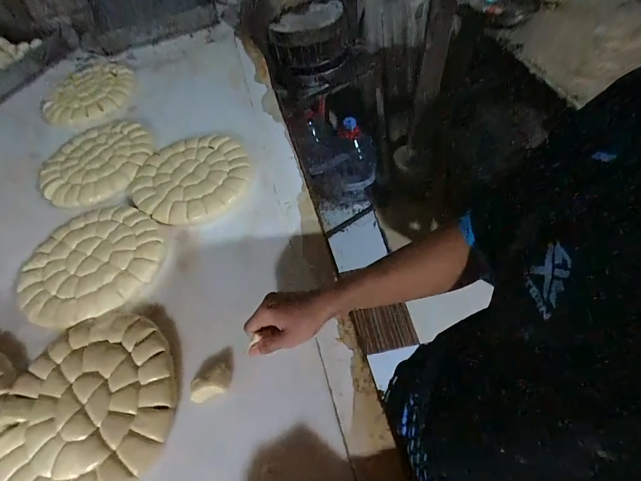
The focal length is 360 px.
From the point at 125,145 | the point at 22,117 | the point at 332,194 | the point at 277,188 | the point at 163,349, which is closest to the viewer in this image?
the point at 163,349

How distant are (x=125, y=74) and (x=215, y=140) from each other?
51.7 cm

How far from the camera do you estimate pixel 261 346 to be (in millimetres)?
489

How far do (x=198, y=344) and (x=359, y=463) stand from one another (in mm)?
312

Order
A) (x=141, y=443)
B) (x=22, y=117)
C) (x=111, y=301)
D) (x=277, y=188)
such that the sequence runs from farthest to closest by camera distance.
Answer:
1. (x=22, y=117)
2. (x=277, y=188)
3. (x=111, y=301)
4. (x=141, y=443)

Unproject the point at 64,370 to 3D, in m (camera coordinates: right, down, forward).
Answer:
(-0.397, 0.202, 0.557)

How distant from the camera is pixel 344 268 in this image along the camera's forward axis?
1.70 meters

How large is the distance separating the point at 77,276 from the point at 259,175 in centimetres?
39.8

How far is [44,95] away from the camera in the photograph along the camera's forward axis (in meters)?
1.02

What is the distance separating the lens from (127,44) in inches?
47.58

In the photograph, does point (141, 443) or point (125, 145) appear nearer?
point (141, 443)

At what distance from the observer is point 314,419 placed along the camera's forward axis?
506mm

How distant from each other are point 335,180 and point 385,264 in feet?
4.38

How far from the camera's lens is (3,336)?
626 millimetres

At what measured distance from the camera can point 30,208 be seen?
0.90 m

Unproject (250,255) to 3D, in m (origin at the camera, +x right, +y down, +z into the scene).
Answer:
(-0.131, 0.028, 0.668)

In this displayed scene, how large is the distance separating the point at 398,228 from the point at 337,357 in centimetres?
124.2

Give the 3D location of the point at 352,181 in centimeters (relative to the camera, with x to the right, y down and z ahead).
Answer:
(16.3, -29.8, 181.3)

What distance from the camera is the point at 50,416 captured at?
52.0 centimetres

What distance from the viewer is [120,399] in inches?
20.68

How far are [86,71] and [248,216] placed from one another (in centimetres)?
77.5
